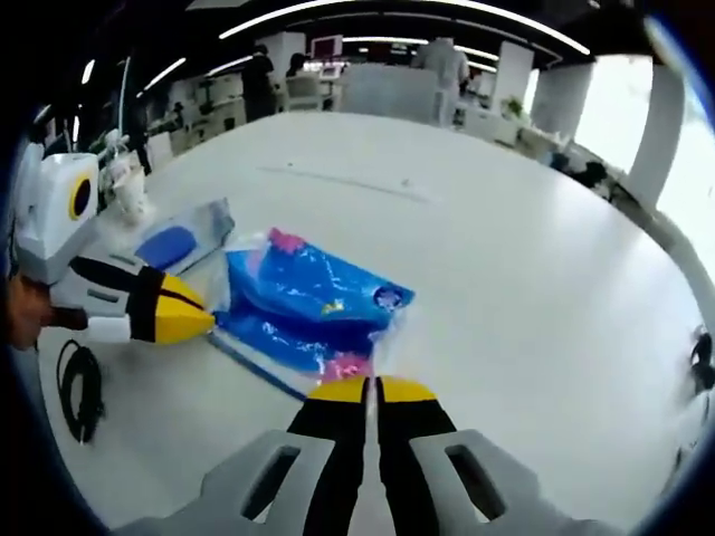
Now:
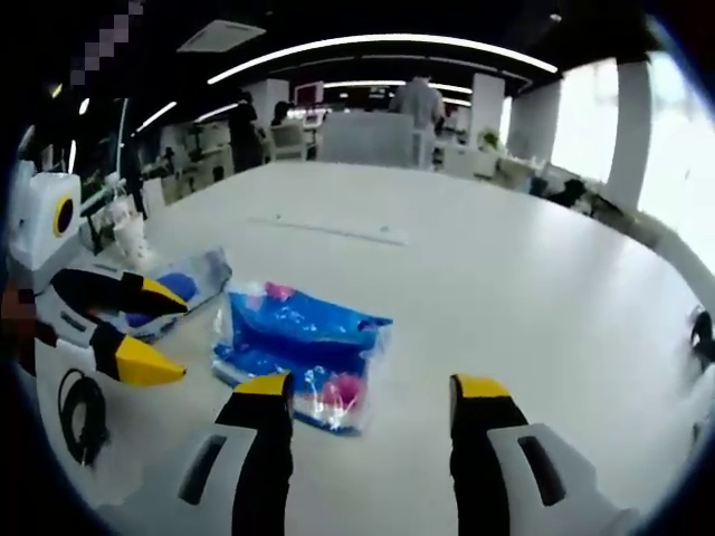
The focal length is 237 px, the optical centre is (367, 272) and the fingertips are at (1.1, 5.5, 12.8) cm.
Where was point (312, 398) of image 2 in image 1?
[310, 375]
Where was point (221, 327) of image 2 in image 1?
[219, 289]
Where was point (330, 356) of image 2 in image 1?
[338, 331]
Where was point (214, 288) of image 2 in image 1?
[215, 241]
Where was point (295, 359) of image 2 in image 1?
[298, 330]
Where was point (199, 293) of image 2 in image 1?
[199, 247]
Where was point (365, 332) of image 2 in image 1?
[381, 307]
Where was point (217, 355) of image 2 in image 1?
[215, 319]
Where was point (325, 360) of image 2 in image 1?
[332, 334]
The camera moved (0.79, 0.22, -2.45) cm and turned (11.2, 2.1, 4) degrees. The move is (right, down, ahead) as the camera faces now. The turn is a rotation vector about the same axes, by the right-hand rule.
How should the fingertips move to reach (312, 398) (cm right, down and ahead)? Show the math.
Same point in image 1: (310, 375)
Lens distortion: too large to triangulate
Estimated depth ≈ 14.2 cm
Right of the camera ≈ -3.8 cm
Down from the camera ≈ 8.5 cm
From the fingertips = (right, down, depth) - fingertips = (-3.8, 8.5, 14.2) - (1.1, 5.5, 12.8) = (-4.9, 3.0, 1.4) cm
If I closed now, would that point be between the fingertips? no
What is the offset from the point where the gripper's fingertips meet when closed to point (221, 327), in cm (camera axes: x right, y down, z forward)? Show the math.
Same point in image 1: (219, 289)
Lens distortion: too large to triangulate
Estimated depth ≈ 16.3 cm
Right of the camera ≈ -11.9 cm
Down from the camera ≈ 4.5 cm
From the fingertips = (right, down, depth) - fingertips = (-11.9, 4.5, 16.3) - (1.1, 5.5, 12.8) = (-13.0, -1.0, 3.5) cm
If I closed now, would that point be between the fingertips? no
